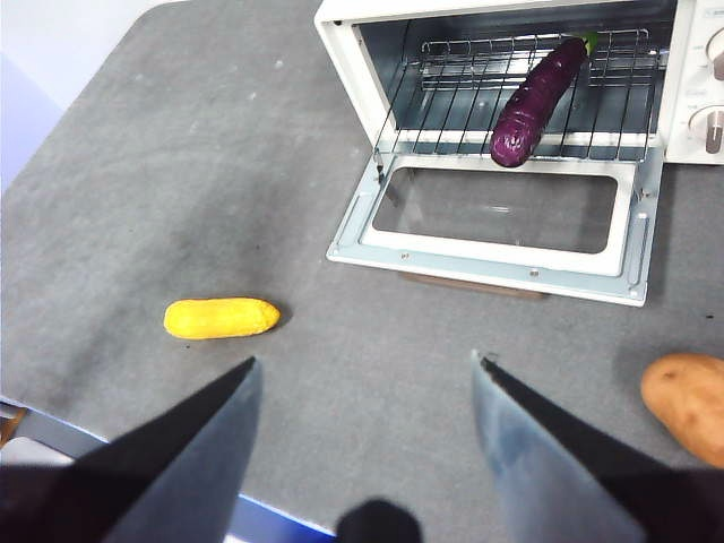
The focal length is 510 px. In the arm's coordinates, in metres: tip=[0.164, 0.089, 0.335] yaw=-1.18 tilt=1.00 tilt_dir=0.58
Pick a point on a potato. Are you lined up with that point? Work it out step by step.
Potato: at (687, 403)
Going straight down, the gripper lands: below the picture
Error right in the picture ≈ 0.145 m
Error up in the picture ≈ 0.077 m
Picture right, in the arm's axes = (cos(yaw), sin(yaw)) = (cos(-1.18), sin(-1.18)) = (0.381, -0.925)
Picture up, in the arm's axes = (-sin(yaw), cos(yaw)) = (0.925, 0.381)
Move = error right × picture right + error up × picture up = 0.145 × (0.381, -0.925) + 0.077 × (0.925, 0.381) = (0.126, -0.105) m
Goal = tip + move = (0.164, 0.089) + (0.126, -0.105) = (0.290, -0.016) m
Distance to move = √(0.126² + (-0.105)²) = 0.164 m
Lined up (within 0.02 m)? 0.164 ≥ 0.02, so no
